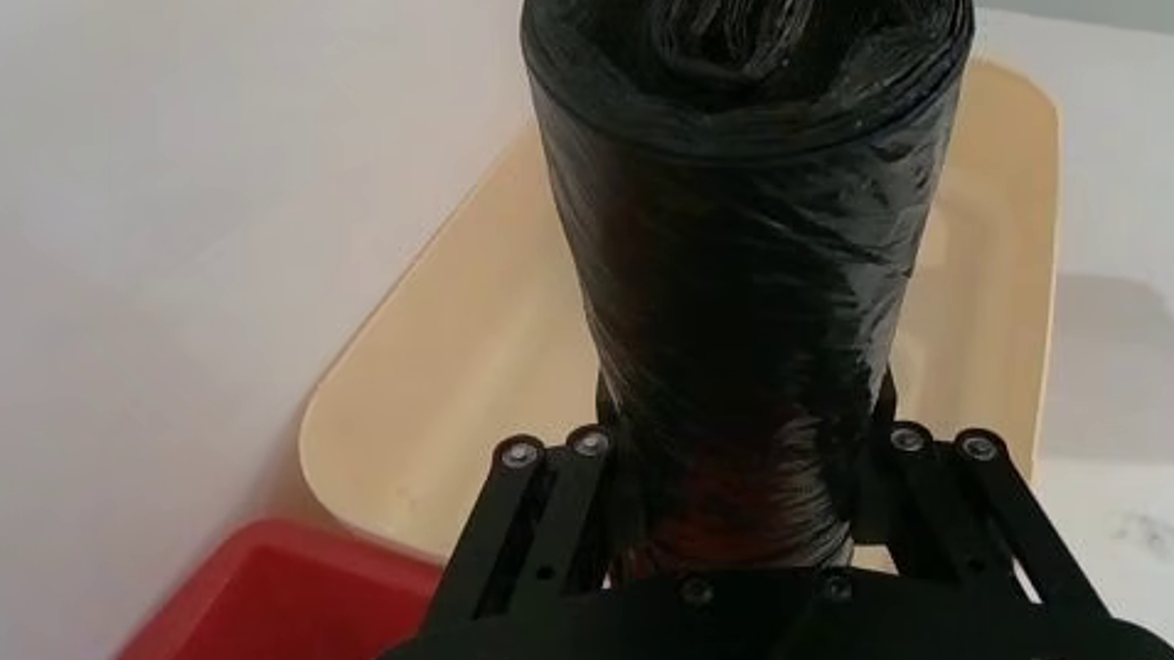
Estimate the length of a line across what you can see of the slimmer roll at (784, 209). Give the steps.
Real size ~ 3.8 cm
Endpoints: (562, 219), (929, 203)
Apparent size = sqrt((929 - 562)**2 + (219 - 203)**2) = 367 px
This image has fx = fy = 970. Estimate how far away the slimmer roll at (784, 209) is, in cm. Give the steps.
Distance from the camera = focal length * real size / apparent size = 970 * 3.8 / 367 = 10.0 cm
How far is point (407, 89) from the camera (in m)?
0.35
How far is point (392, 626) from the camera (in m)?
0.30
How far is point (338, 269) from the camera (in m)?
0.33
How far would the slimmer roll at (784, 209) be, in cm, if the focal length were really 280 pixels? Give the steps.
Distance from the camera = focal length * real size / apparent size = 280 * 3.8 / 367 = 2.9 cm
